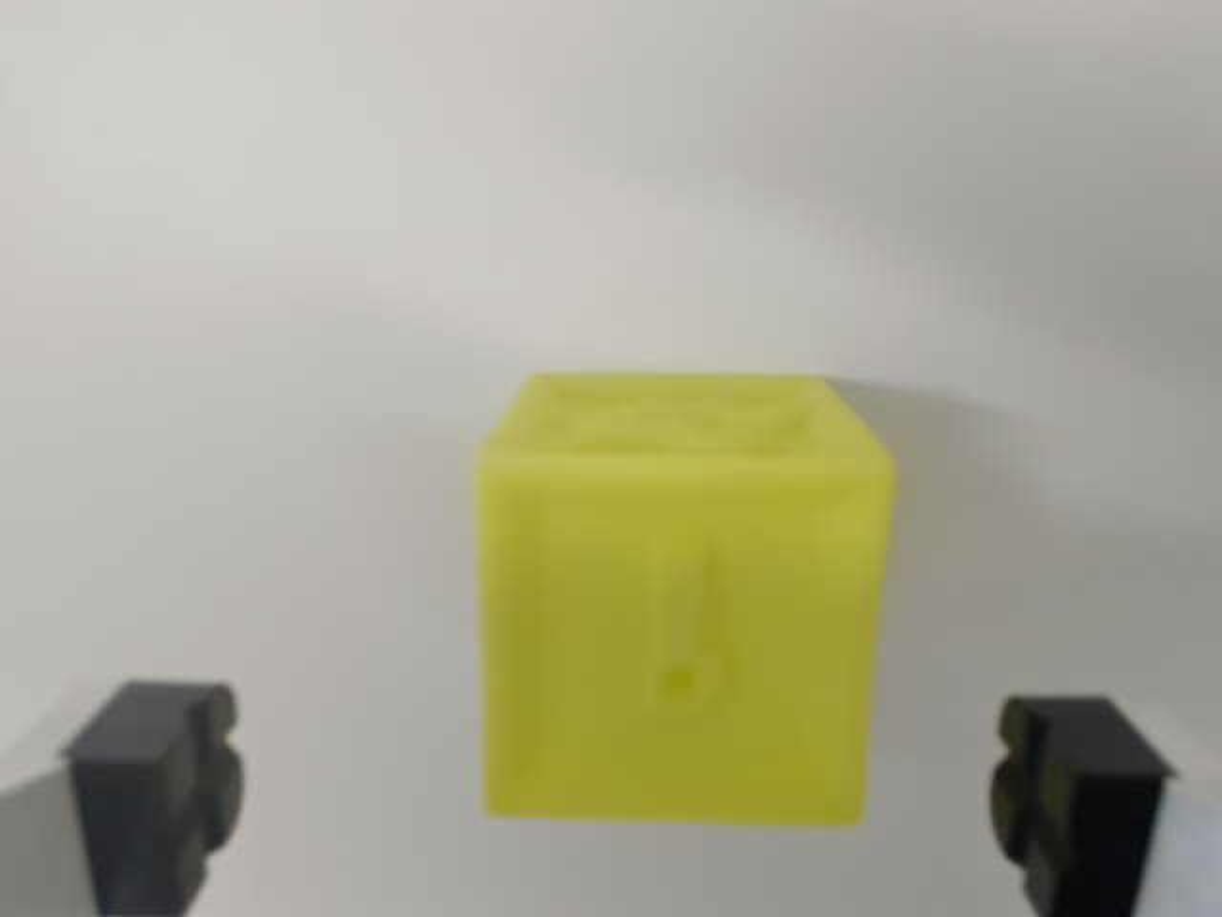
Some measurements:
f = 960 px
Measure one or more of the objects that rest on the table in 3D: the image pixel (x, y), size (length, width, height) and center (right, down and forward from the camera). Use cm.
- yellow cube: [682, 575]; [5.7, 5.4, 4.9]; [1.0, 1.8, 15.6] cm

